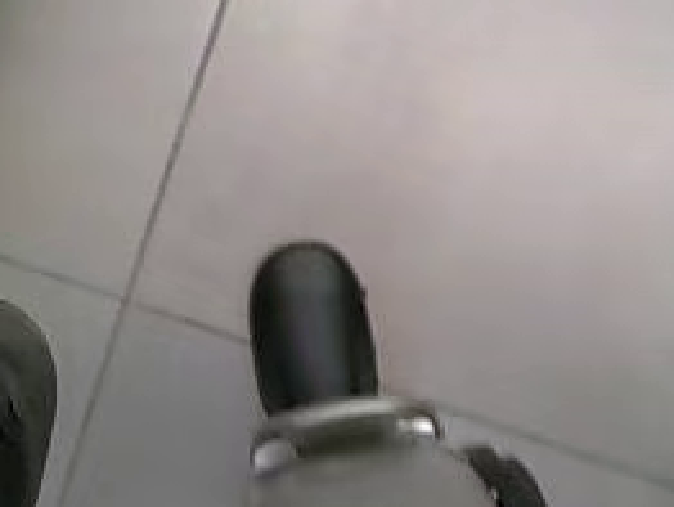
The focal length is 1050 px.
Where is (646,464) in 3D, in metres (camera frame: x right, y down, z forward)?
(0.188, 0.128, 0.633)

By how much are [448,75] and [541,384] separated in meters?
0.190

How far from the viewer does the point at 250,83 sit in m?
0.602

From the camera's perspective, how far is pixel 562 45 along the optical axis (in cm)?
60.4

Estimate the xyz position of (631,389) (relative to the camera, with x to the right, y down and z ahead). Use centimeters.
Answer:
(17.6, 8.2, 62.9)

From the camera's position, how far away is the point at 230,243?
613mm

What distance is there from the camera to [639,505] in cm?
63.9

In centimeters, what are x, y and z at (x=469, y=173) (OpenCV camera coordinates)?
(7.6, -4.6, 61.3)

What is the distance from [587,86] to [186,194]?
23.8 cm

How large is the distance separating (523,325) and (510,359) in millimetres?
21

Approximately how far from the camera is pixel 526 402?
62.9 centimetres

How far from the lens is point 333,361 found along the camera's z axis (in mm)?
576

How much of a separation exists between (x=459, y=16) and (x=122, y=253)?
235mm

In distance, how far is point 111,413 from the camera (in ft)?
2.023

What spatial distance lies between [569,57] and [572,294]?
137 millimetres

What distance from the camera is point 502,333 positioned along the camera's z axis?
624 millimetres

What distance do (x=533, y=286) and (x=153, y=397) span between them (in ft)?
0.769

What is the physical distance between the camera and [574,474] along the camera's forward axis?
63.6 centimetres
